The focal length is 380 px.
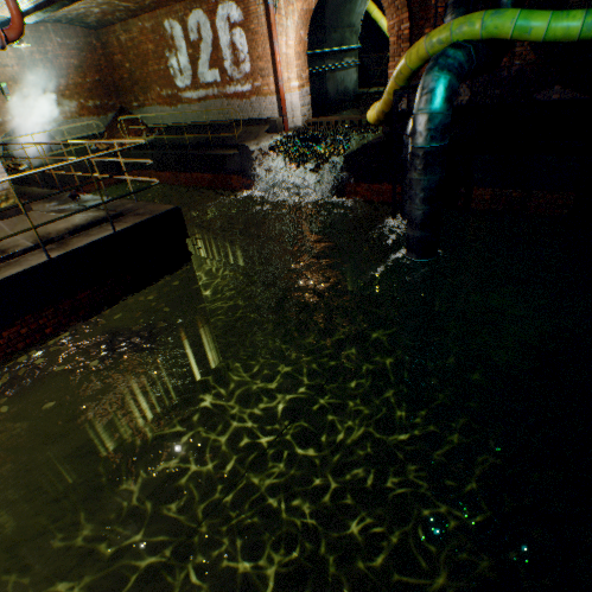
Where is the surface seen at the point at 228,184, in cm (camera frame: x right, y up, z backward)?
(-243, 390, -1384)

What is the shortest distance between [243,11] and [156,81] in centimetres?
572

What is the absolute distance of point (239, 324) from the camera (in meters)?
13.3

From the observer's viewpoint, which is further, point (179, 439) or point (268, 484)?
point (179, 439)

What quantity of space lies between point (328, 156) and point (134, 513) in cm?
1079

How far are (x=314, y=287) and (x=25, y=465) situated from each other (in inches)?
369

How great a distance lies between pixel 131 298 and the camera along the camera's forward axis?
7.74 m

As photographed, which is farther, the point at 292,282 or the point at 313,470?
the point at 292,282

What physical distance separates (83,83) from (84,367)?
15738 millimetres

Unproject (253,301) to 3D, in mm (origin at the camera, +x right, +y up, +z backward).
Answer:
(-1611, -275, -14161)

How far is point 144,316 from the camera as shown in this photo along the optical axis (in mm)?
8067

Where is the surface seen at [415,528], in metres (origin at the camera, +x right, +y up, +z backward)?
(2.27, -4.44, -6.92)

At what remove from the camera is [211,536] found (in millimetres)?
7046

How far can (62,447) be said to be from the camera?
7.14 meters

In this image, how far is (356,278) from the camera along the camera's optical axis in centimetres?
1233

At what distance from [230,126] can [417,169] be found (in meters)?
10.8

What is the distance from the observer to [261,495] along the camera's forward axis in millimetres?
7730

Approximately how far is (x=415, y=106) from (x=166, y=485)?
8.62 meters

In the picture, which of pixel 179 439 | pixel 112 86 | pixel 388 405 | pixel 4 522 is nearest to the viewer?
pixel 4 522

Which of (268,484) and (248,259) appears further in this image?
(248,259)

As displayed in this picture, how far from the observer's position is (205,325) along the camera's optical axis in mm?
9550

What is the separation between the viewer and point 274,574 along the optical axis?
6.36 metres

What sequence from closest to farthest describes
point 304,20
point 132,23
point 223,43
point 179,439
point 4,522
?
point 4,522
point 179,439
point 304,20
point 223,43
point 132,23
